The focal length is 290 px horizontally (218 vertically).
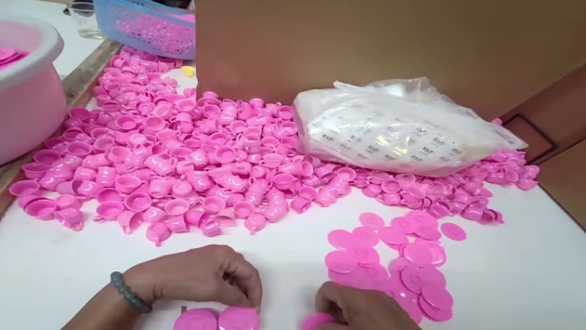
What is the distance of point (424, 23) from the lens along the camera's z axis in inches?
21.17

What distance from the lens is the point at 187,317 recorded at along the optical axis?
0.255 meters

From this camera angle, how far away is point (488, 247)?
18.31 inches

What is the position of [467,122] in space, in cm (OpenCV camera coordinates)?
(24.4, -7.7, 44.6)

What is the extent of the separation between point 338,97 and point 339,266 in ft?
1.061

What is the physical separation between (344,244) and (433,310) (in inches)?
5.49

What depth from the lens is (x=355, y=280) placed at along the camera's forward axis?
356 mm

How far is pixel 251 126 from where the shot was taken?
49.8 cm

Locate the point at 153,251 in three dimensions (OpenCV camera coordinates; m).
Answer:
(-0.166, 0.134, 0.320)

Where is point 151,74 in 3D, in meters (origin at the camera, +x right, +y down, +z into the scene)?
(-0.296, -0.246, 0.591)

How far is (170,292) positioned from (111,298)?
1.74 inches

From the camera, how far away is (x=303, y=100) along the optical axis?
48.6 cm

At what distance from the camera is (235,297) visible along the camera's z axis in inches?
10.00

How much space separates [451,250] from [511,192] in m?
0.276

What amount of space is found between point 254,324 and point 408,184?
0.355 m

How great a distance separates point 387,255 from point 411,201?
13.1 cm

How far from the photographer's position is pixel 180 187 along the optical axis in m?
0.358

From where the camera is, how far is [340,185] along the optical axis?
0.459 m
